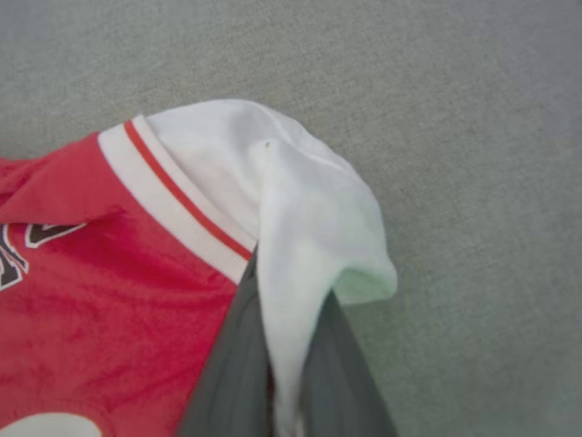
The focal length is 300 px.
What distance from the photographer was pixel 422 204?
0.136 meters

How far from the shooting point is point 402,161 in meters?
0.141

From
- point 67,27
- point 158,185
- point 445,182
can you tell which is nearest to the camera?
point 158,185

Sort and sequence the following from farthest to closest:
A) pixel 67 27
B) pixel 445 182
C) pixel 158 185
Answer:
pixel 67 27
pixel 445 182
pixel 158 185

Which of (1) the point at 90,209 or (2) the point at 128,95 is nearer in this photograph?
(1) the point at 90,209

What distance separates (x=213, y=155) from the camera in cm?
10.9

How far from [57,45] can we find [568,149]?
289 millimetres

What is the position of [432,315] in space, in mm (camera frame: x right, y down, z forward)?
(59, 40, 124)

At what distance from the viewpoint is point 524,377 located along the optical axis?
118 mm

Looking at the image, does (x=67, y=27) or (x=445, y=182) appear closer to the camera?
(x=445, y=182)

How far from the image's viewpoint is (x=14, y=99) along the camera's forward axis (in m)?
0.161

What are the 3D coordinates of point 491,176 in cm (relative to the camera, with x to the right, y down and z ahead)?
(9.3, -1.9, 13.8)

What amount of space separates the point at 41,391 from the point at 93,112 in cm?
13.7

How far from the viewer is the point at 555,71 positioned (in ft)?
0.503

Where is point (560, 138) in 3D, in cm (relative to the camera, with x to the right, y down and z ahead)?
(13.0, -3.8, 14.2)

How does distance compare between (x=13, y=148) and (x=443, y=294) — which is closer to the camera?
(x=443, y=294)

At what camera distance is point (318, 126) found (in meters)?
0.147

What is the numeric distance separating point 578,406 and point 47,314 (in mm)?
224

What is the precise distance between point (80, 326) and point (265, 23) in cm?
18.2

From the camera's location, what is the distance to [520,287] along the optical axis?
125 millimetres

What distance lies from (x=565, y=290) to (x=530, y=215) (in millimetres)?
34

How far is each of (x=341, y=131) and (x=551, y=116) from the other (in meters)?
0.105

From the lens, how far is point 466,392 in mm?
118
